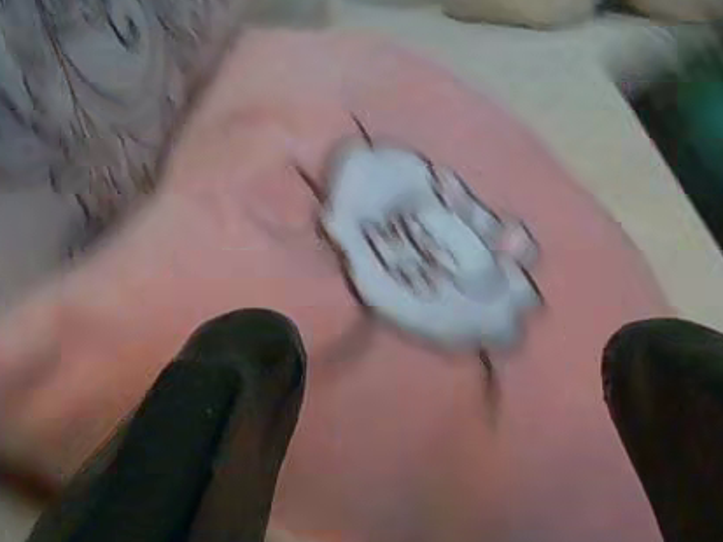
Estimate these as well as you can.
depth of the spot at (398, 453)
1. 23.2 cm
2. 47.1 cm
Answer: 1
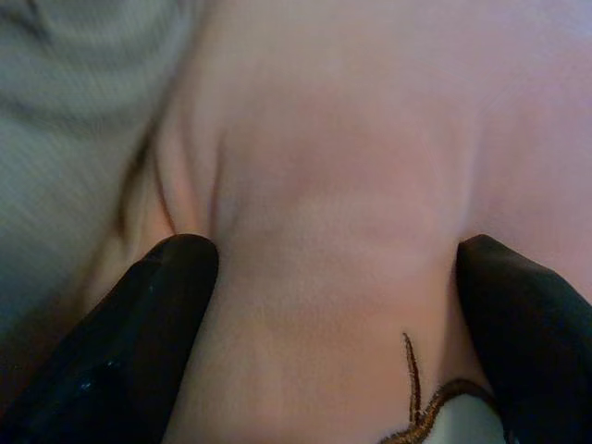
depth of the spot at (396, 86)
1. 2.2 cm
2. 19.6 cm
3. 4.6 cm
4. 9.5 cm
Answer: 4
